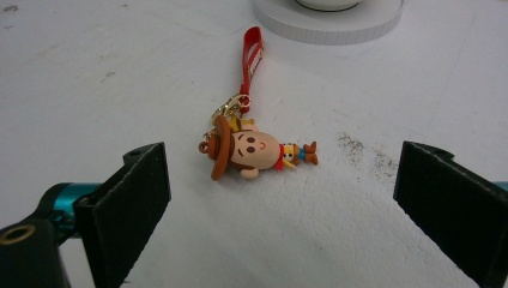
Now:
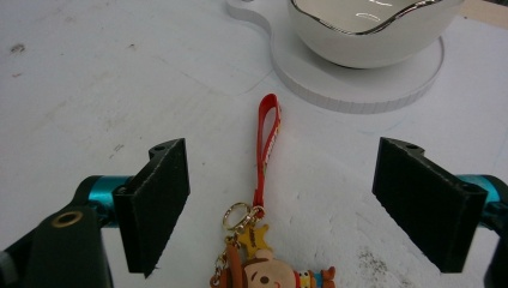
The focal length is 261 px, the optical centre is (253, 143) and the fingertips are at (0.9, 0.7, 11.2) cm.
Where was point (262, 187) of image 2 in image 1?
[247, 85]
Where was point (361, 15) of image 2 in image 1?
out of view
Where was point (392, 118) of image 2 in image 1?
[362, 47]
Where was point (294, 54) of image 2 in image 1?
[275, 3]
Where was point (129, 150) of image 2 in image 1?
[121, 75]
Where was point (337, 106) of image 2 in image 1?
[314, 37]
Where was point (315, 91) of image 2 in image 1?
[294, 25]
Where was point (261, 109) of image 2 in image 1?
[246, 39]
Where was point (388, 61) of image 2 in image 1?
out of view
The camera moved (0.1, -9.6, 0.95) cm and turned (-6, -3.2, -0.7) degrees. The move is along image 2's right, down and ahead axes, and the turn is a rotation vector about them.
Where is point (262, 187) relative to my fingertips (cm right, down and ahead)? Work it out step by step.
In image 1: (247, 85)
Lens distortion: small
Without the rotation = (247, 85) rotated by (6, 3.2, 0.7) degrees = (263, 56)
Disparity in y = 56 − 187 = -131 px
Pixels from centre = 56 − 143 = -87 px
Depth = (focal length × move down − pixels from centre × move ahead) / disparity = (261 × (-9.6) − (-87) × 0.95) / (-131) = (-2505.6 − (-82.65)) / (-131) = -2422.95 / (-131) = 18.5 cm
Right of the camera = (x − centre x) × depth / focal length = (262 − 253) × 18.5 / 261 = 0.6 cm
Down from the camera = (y − centre y) × depth / focal length = (187 − 143) × 18.5 / 261 = 3.1 cm
Offset = (right, down, depth) − fingertips = (0.6, 3.1, 18.5) − (0.9, 0.7, 11.2) = (-0.3, 2.4, 7.3) cm
Between the fingers? no
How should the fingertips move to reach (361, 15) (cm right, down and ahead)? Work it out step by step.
In image 1: out of view, so can't triangulate
Estimated depth ≈ 26.8 cm
Right of the camera ≈ 11.1 cm
Down from the camera ≈ -13.3 cm
Offset = (right, down, depth) − fingertips = (11.1, -13.3, 26.8) − (0.9, 0.7, 11.2) = (10.2, -14.0, 15.6) cm
Between the fingers? no
